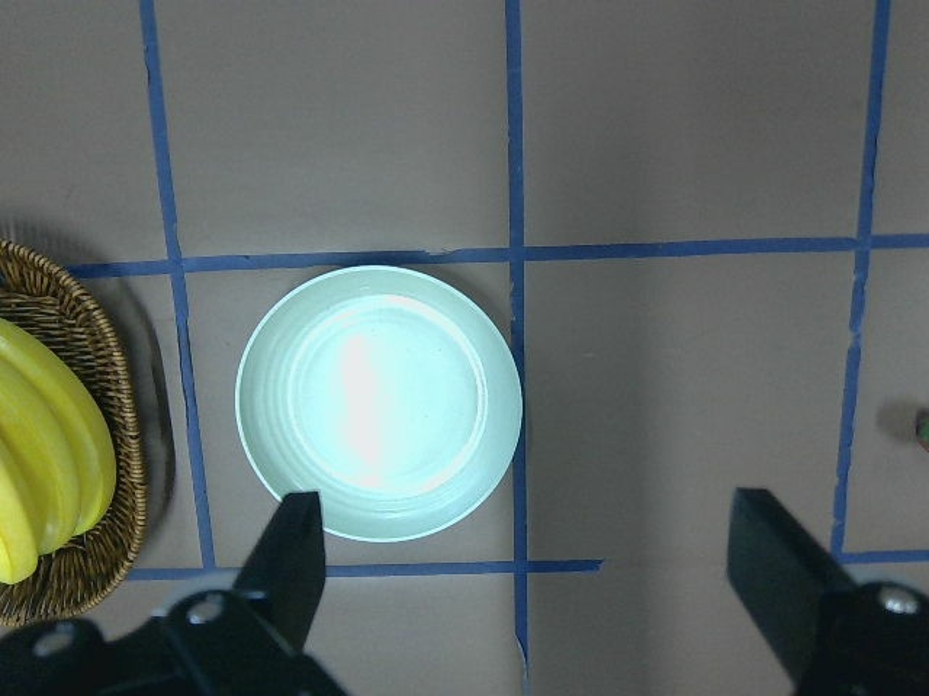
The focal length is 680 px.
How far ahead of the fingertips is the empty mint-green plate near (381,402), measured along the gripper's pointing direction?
approx. 12.6 inches
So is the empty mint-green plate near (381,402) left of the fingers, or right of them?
left
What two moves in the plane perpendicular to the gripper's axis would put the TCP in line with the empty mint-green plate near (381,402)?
3.4 inches left / 2.7 inches down
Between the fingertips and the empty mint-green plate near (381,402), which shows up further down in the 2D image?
the fingertips
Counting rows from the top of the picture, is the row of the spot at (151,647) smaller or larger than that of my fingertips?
larger
